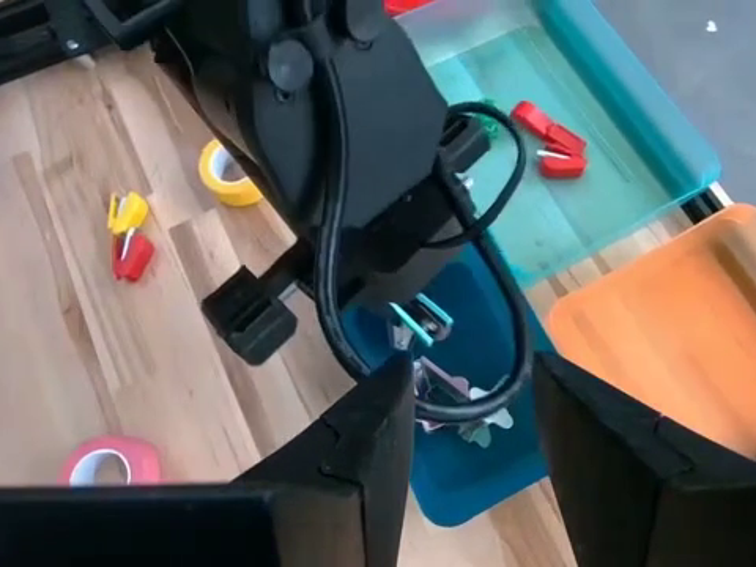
As pictured, is the orange tray at [711, 328] to the left or the right of the gripper fingers?
A) left
B) right
=> B)
From the camera's view, does the yellow roll at [238, 194] sit left or right of the gripper?
A) left
B) right
=> A)
To get the pink tape roll at [129, 449] onto the yellow roll at [238, 194], is the required image direction down or up?
A) up
B) down
=> A)
Measured from the camera's view, what's the offset of the pink tape roll at [129, 449] from the blue bin at [465, 474] in left/right, up/down and forward/back?
A) 24.6cm to the right, 2.3cm down, 1.4cm back
B) 24.6cm to the right, 2.3cm up, 1.4cm back
C) 24.6cm to the left, 2.3cm up, 1.4cm back
D) 24.6cm to the left, 2.3cm down, 1.4cm back
=> C)
